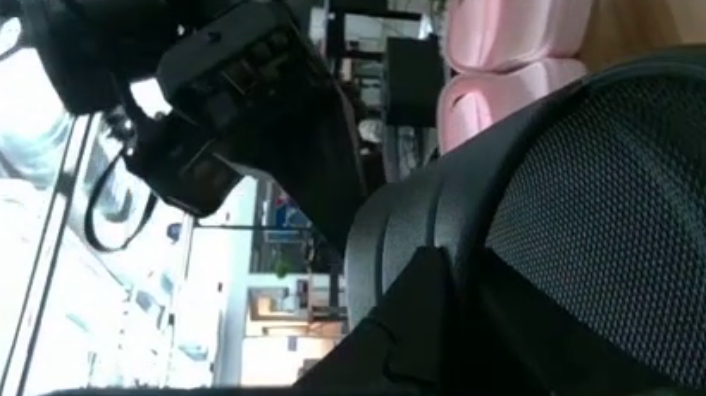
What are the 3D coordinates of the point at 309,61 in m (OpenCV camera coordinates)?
(-0.018, -0.057, 0.235)

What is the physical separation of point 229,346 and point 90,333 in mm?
956

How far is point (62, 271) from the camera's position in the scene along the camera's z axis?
3056 millimetres

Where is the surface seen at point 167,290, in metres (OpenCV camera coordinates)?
(-1.356, 0.680, 4.324)

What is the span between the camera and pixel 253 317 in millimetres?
4323

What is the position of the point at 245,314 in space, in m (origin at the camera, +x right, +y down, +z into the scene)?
(-0.791, 0.868, 4.320)

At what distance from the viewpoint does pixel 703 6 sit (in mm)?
303

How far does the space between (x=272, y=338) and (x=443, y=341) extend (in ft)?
14.441

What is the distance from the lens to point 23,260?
286.1 centimetres

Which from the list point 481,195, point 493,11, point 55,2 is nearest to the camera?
point 481,195

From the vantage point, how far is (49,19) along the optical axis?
0.855 feet

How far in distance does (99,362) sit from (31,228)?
4.204ft

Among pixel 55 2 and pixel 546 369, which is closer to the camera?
pixel 546 369

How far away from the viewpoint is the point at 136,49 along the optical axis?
26.7 cm

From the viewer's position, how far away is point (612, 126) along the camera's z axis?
0.105m

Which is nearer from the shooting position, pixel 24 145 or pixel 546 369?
pixel 546 369

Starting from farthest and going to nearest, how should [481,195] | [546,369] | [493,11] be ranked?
[493,11] → [481,195] → [546,369]

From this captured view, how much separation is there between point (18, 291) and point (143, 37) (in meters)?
2.961

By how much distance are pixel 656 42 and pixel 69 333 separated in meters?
3.832

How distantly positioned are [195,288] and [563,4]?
4293 millimetres

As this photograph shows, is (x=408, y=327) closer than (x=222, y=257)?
Yes

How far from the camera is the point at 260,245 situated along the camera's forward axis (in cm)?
440.4

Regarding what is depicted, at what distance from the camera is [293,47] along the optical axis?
23.1 cm
